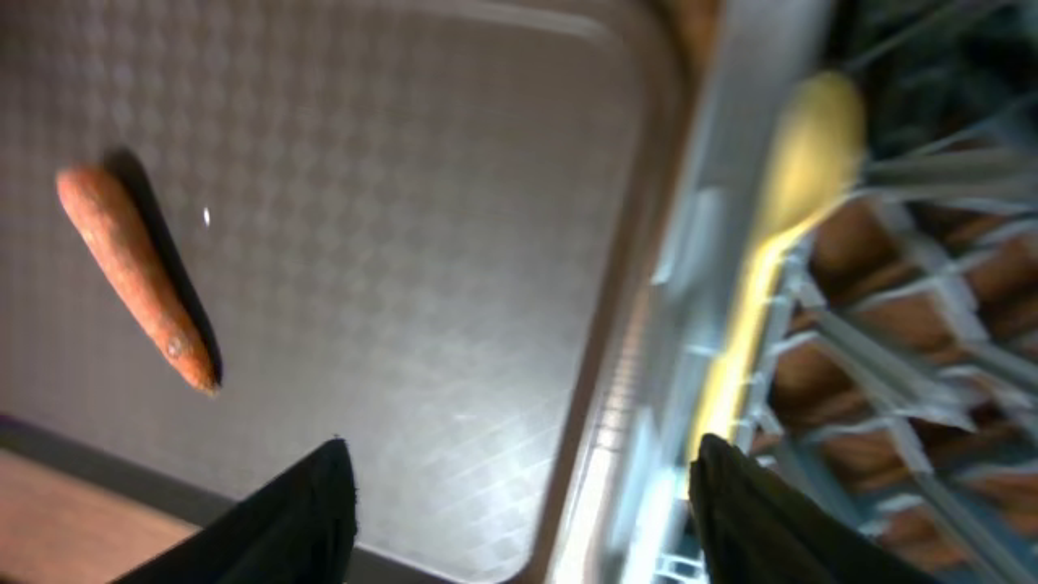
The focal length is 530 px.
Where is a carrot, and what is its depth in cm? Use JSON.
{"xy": [102, 213], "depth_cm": 25.1}
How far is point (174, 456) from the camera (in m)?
0.30
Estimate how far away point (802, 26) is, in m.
0.15
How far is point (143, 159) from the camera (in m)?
0.27
